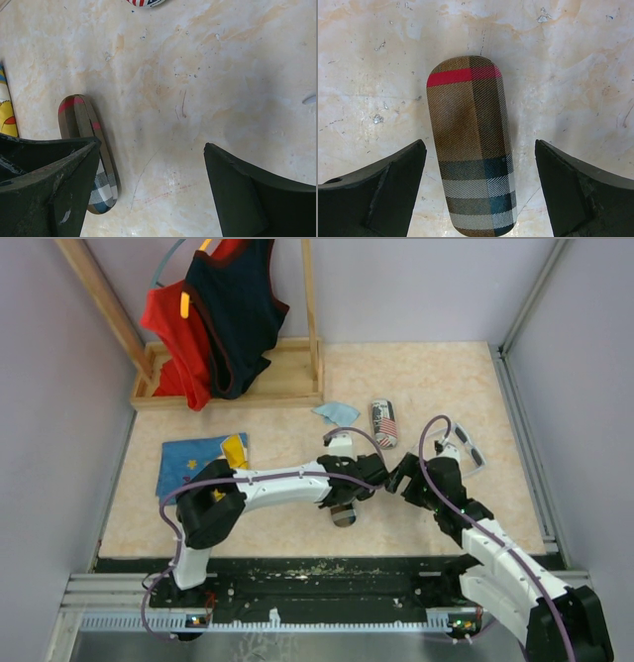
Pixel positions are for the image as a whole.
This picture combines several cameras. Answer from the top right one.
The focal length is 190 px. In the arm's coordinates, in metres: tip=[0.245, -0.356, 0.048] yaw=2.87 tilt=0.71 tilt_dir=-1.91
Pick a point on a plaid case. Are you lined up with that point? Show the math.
Plaid case: pixel (466, 123)
Going straight down, the gripper lands at: (479, 143)
Offset right in the image ≈ -0.010 m
Offset up in the image ≈ 0.017 m
Image right, in the arm's axes = (cos(yaw), sin(yaw)) = (cos(2.87), sin(2.87)) = (-0.963, 0.268)
Image up, in the arm's axes = (-sin(yaw), cos(yaw)) = (-0.268, -0.963)
Move = offset right × image right + offset up × image up = -0.010 × (-0.963, 0.268) + 0.017 × (-0.268, -0.963) = (0.005, -0.019) m
Target = tip + move = (0.245, -0.356) + (0.005, -0.019) = (0.250, -0.375) m
Distance to move = √(0.005² + (-0.019)²) = 0.01965 m
Lined up (within 0.02 m)? 0.01965 < 0.02, so yes
